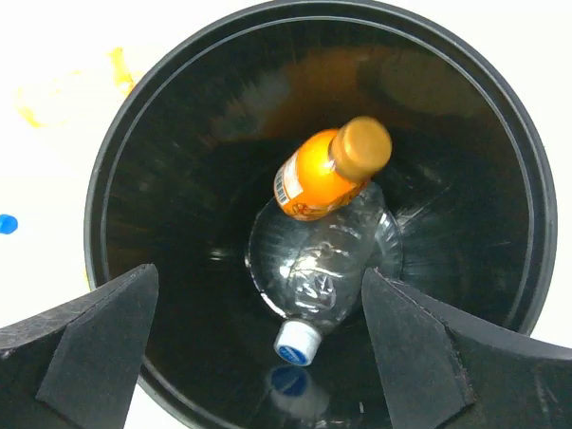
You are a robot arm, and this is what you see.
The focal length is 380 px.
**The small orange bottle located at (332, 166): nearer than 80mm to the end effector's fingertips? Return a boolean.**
False

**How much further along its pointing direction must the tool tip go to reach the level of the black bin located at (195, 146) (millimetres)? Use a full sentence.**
The along-axis distance from the fingertips to the black bin located at (195, 146) works out to 138mm.

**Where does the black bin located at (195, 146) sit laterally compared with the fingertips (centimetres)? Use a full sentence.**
Taken left-right from the claw, the black bin located at (195, 146) is located 4.9cm to the left.

